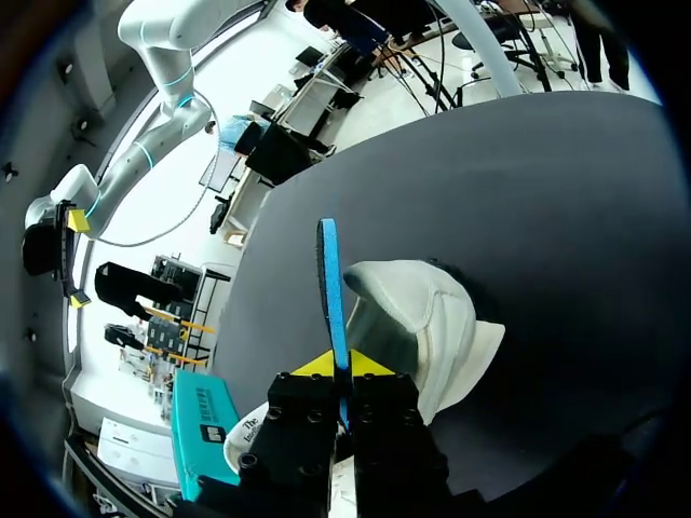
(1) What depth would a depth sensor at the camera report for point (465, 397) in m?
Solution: 0.14 m.
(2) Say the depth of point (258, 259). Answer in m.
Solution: 0.63 m.
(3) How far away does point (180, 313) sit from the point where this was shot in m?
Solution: 2.10 m.
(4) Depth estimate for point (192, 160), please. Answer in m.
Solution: 2.31 m.
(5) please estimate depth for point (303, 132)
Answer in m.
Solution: 3.18 m.
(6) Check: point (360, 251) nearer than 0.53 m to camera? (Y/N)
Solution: Y.
